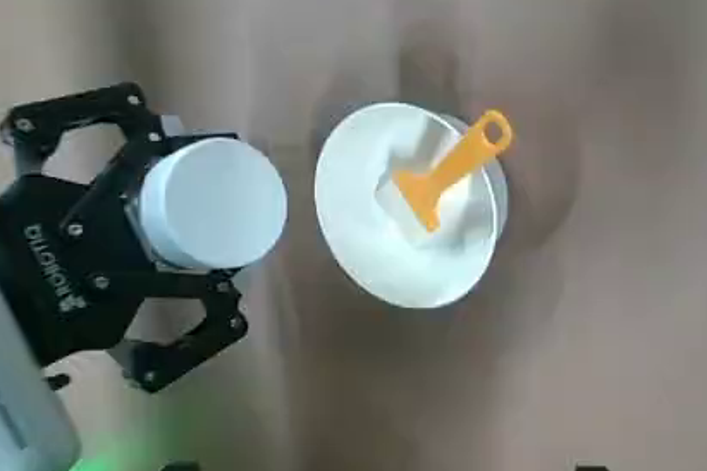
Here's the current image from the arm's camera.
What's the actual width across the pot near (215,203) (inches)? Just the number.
2.3

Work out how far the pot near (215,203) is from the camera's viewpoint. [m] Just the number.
0.268

